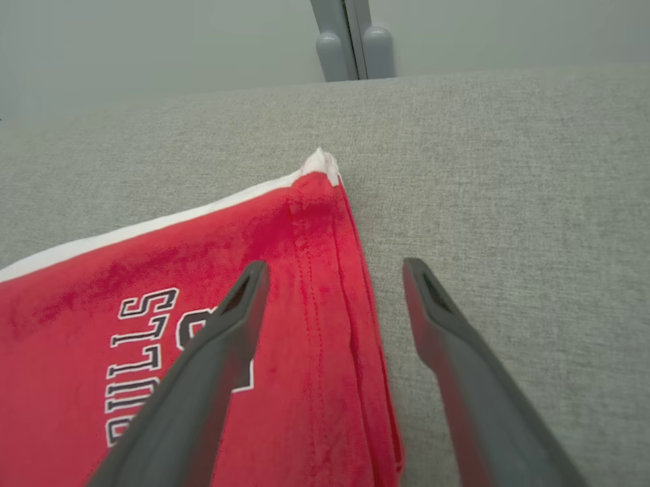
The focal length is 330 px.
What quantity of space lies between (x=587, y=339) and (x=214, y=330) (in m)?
0.129

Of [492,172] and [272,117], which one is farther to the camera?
[272,117]

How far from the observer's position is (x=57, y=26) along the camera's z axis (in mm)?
560

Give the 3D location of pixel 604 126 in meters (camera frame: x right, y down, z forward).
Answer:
(0.144, -0.060, 0.168)

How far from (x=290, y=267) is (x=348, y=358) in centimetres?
4.8

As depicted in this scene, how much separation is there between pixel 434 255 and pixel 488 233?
26mm

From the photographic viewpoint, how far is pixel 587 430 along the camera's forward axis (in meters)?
0.108

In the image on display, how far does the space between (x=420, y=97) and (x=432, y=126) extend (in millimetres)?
31

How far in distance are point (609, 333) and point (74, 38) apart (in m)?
0.820

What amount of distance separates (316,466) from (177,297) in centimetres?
9.0

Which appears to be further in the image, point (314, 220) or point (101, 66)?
point (101, 66)

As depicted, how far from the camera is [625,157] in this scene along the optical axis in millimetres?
155

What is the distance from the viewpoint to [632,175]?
0.489 ft

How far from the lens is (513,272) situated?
13.9 centimetres

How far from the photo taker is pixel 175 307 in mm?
149

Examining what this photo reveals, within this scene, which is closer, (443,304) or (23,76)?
(443,304)

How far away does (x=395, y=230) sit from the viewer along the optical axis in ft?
0.531

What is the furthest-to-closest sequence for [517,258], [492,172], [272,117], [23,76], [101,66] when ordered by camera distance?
[23,76] → [101,66] → [272,117] → [492,172] → [517,258]

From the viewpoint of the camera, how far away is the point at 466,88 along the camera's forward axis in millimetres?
211

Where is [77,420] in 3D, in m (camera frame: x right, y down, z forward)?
(-0.099, 0.071, 0.131)

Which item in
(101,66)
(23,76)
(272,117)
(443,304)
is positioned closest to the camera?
(443,304)

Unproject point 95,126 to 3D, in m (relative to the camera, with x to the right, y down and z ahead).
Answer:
(-0.208, -0.106, 0.298)

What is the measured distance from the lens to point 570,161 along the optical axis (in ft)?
0.527
